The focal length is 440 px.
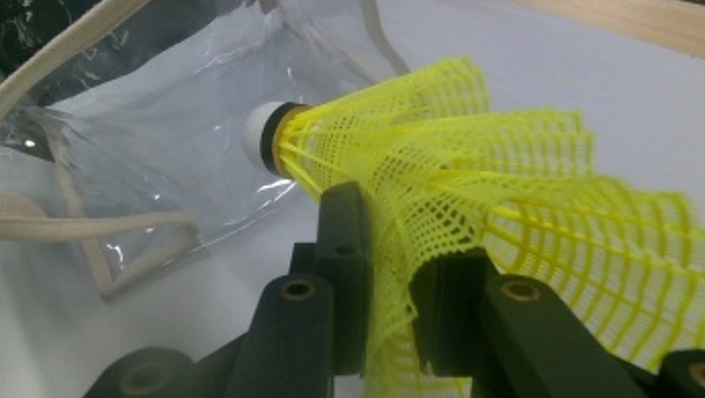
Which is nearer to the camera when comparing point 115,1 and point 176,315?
point 115,1

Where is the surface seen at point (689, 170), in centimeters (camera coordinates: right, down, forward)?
(19.0, -1.6, 25.2)

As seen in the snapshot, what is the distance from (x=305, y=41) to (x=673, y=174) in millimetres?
304

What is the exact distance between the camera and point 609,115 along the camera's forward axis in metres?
0.289

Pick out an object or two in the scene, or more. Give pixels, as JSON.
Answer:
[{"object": "shuttlecock", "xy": [483, 223]}, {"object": "cork", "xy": [262, 135]}]

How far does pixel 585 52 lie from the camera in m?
0.332

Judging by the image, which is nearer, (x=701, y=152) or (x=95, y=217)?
(x=701, y=152)

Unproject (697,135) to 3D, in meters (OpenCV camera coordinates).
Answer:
(0.205, -0.038, 0.266)

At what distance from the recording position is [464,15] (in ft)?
1.286

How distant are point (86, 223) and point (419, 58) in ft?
0.896

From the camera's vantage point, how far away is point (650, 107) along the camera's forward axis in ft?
0.941

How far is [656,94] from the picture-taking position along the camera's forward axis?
0.293 metres

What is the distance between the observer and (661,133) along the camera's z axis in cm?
27.2

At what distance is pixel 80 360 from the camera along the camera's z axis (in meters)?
0.242

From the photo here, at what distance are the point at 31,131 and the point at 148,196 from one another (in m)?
0.098

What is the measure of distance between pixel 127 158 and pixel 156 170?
1.41 inches

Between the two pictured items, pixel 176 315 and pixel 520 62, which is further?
pixel 520 62

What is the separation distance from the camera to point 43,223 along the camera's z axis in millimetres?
183
